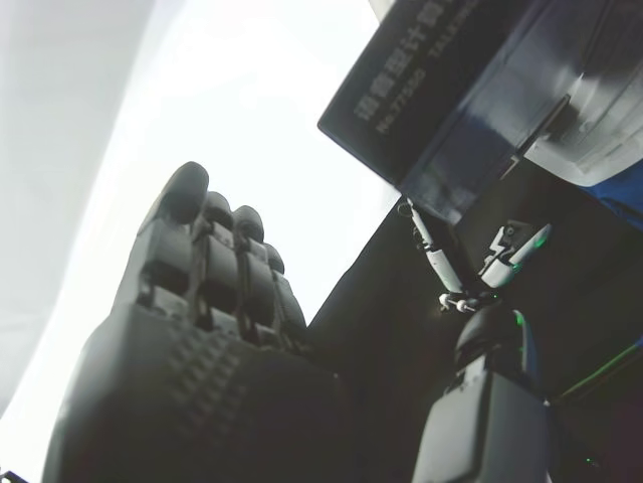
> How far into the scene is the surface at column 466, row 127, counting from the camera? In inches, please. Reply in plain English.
Along the camera's viewing axis, the surface at column 466, row 127 is 4.5 inches out.
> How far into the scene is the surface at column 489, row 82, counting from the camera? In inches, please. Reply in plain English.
Along the camera's viewing axis, the surface at column 489, row 82 is 3.9 inches out.
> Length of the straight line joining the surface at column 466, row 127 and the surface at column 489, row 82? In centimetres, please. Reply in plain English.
From the surface at column 466, row 127 to the surface at column 489, row 82 it is 1.7 centimetres.
